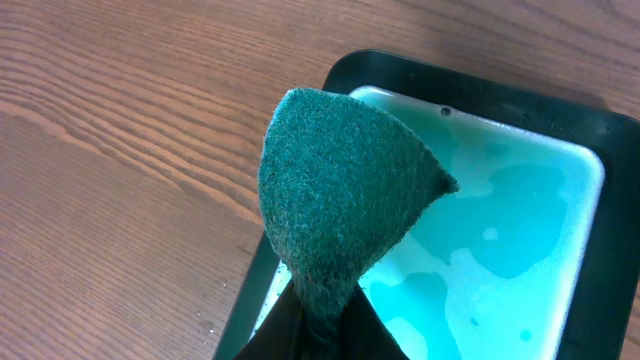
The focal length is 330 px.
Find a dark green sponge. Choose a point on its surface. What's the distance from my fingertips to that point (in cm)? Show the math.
Where the fingertips would meet: pixel (319, 295), depth: about 9.5 cm
Dark green sponge: pixel (352, 175), depth: about 7.6 cm
Forward = object depth - fingertip depth = 7.6 - 9.5 = -1.9 cm
Right of the fingertips: about 0.8 cm
Down from the fingertips: about -3.5 cm
Total distance = sqrt(forward^2 + right^2 + down^2) = sqrt((-1.9)^2 + 0.8^2 + (-3.5)^2) = 4.1 cm
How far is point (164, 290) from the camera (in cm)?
23.7
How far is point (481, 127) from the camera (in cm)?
21.6
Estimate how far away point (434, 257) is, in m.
0.208
